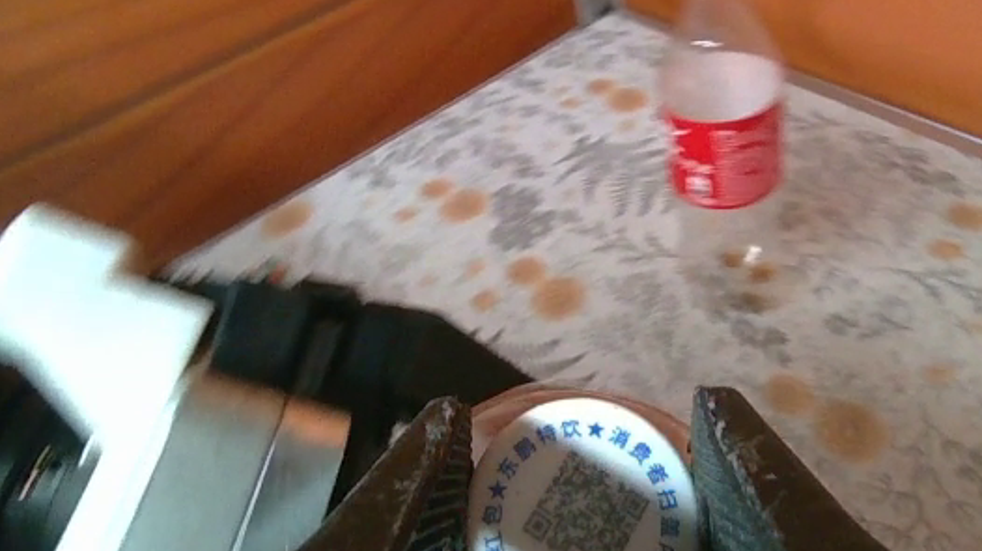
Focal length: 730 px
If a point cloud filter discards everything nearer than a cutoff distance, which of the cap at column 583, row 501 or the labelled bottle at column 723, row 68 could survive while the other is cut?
the labelled bottle
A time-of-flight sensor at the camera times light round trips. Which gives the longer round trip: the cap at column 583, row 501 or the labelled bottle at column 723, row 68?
the labelled bottle
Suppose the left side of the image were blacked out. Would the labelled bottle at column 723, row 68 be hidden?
no
